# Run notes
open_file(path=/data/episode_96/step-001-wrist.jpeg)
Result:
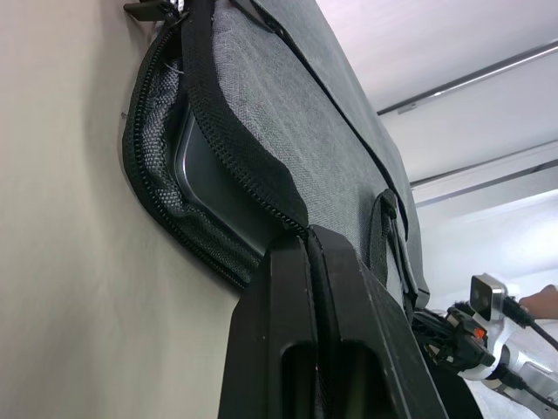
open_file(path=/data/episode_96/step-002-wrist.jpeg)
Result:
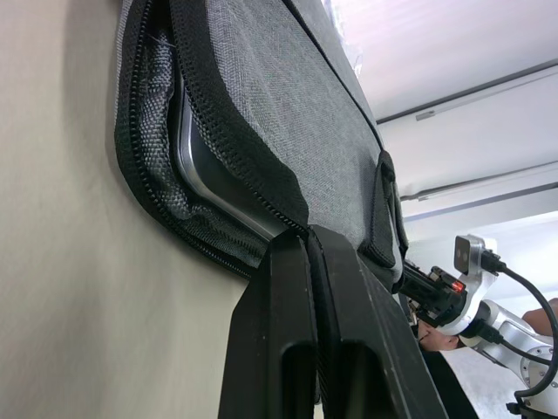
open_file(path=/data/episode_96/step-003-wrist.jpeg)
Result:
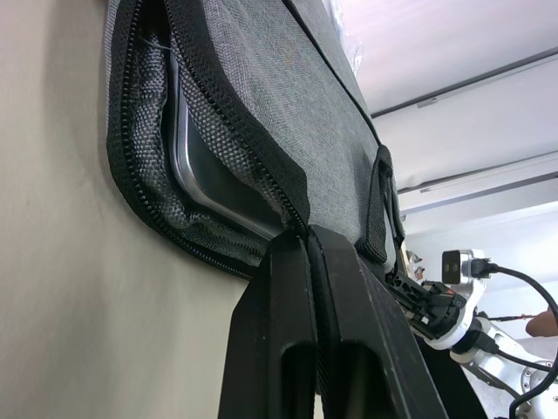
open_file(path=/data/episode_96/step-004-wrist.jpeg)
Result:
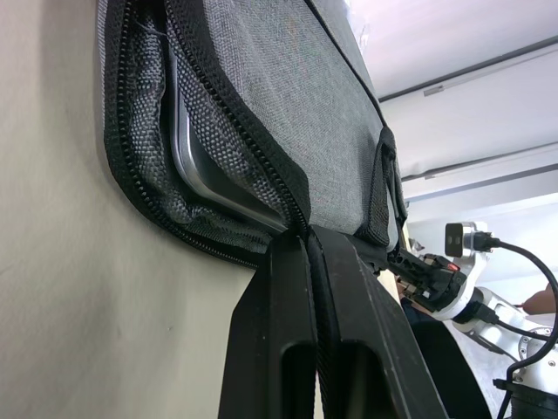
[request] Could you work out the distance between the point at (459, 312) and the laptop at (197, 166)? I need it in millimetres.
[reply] 367 millimeters.
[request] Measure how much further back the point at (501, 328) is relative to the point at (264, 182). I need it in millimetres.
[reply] 281 millimeters.
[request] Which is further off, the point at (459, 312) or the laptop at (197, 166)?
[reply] The point at (459, 312).
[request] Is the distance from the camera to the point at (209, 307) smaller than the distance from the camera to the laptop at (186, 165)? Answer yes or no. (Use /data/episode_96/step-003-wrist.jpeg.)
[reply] No.
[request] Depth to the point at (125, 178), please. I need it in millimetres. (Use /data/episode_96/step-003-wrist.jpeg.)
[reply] 94 millimeters.
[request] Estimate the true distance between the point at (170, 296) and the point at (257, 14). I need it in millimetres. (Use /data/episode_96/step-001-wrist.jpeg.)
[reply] 118 millimeters.
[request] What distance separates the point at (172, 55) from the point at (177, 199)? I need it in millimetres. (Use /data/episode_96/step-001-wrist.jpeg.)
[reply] 51 millimeters.
